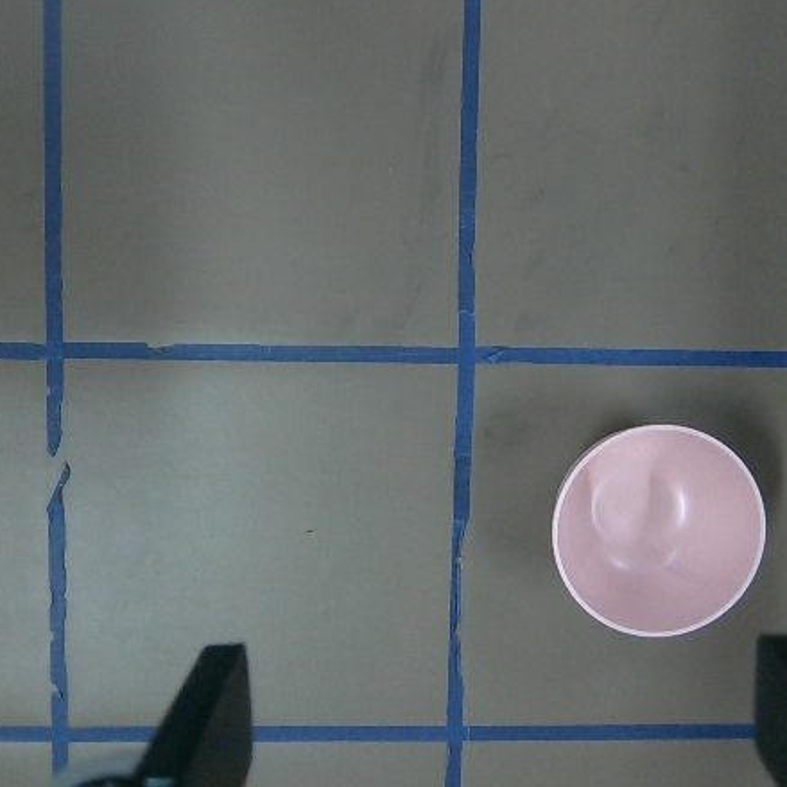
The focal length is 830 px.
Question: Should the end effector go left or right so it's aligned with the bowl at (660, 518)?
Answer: right

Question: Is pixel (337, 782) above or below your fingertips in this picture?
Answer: below

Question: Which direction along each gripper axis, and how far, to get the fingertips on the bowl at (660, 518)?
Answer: 12.2 cm to the right; 7.6 cm down; 34.4 cm forward

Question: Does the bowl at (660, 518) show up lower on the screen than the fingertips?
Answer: nope

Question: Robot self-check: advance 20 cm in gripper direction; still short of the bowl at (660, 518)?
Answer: yep

